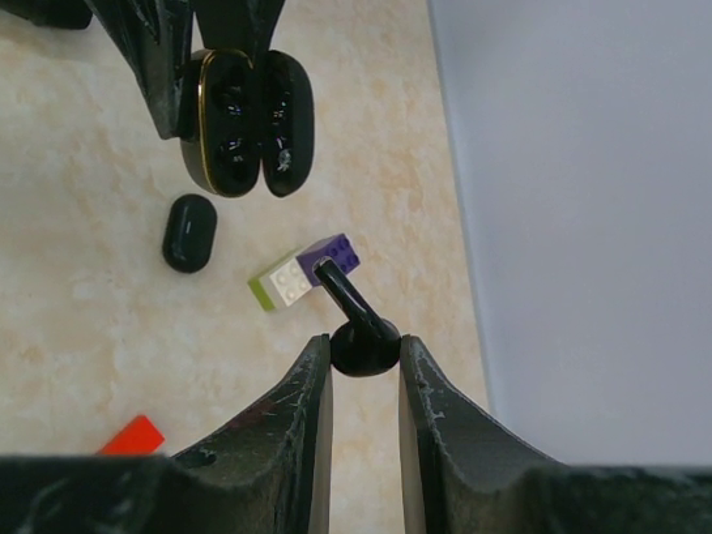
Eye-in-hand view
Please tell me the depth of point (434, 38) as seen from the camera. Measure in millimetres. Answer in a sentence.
Measured from the camera, point (434, 38) is 754 mm away.
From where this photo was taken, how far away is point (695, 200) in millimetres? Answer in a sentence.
Point (695, 200) lies at roughly 552 mm from the camera.
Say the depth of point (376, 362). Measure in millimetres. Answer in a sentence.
Point (376, 362) is at a depth of 139 mm.
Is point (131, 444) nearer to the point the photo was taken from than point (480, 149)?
yes
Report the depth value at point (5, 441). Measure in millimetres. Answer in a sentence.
The scene depth at point (5, 441) is 379 mm.
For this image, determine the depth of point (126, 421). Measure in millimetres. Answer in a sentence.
From the look of it, point (126, 421) is 430 mm from the camera.
